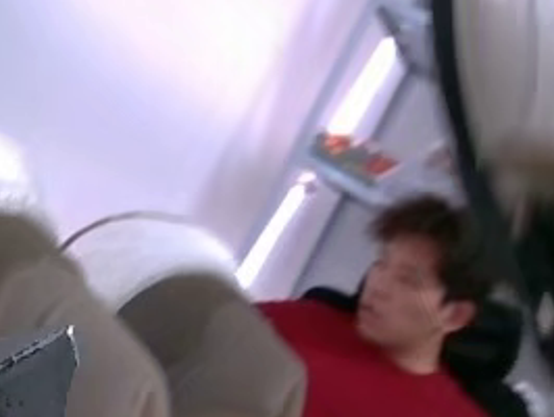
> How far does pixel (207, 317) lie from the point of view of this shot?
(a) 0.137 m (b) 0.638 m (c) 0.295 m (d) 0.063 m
c
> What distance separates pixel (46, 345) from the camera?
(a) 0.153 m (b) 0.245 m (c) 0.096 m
c
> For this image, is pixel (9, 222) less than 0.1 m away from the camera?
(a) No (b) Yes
a
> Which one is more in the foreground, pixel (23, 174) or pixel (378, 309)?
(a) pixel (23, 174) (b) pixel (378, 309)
a
